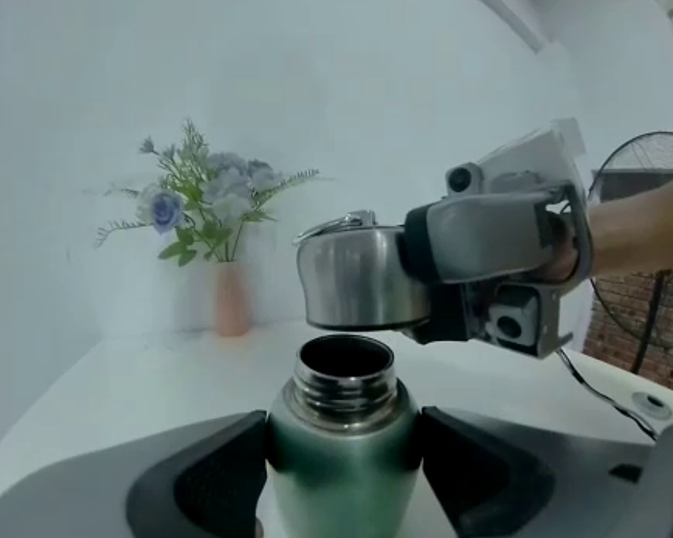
(1) I need to know: is the steel lid at pixel x=358, y=278 over 2.6cm from the camera? (yes/no)
Solution: yes
(2) 110cm: is the point at x=326, y=199 farther than that from the camera? (yes/no)
Solution: no
(3) Identify whichever of the bottle at pixel x=335, y=513 and the point at x=456, y=124 lies farther from the camera.
Solution: the point at x=456, y=124
